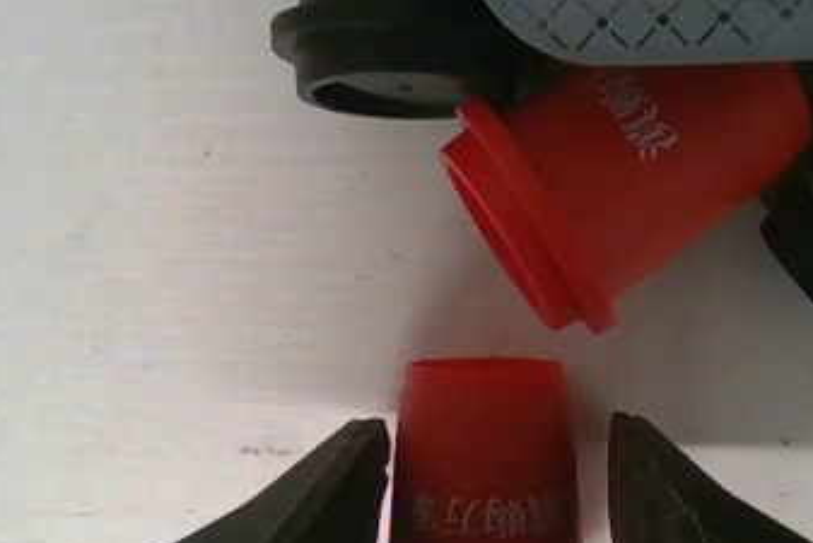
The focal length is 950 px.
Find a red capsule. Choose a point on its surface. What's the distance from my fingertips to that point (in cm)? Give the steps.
Where the fingertips would meet: at (460, 446), depth ≈ 14.9 cm
Red capsule: at (486, 508), depth ≈ 13.6 cm
Ahead = object depth − fingertip depth = 13.6 − 14.9 = -1.3 cm
Right of the fingertips ≈ 0.4 cm
Down from the fingertips ≈ 0.7 cm
Total distance = √(ahead² + right² + down²) = √((-1.3)² + 0.4² + 0.7²) = 1.5 cm
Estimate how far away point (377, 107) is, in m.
0.13
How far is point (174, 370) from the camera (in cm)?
15.9
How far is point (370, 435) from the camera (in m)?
0.14
